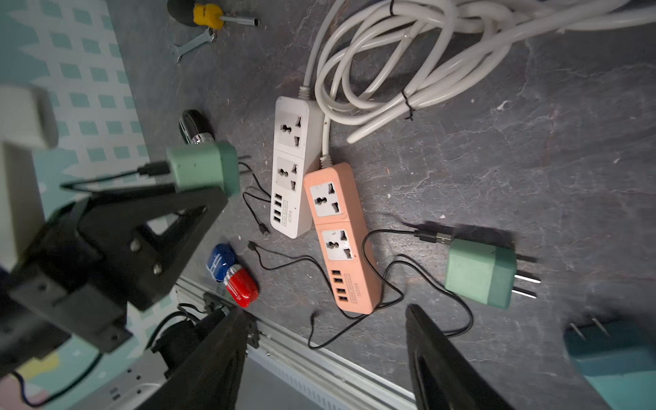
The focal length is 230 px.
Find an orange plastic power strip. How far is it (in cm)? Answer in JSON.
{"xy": [329, 184], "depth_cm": 24.7}
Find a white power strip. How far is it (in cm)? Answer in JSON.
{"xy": [299, 114], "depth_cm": 24.8}
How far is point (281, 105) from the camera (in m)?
0.259
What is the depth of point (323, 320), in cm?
34.9
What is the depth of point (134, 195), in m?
0.160
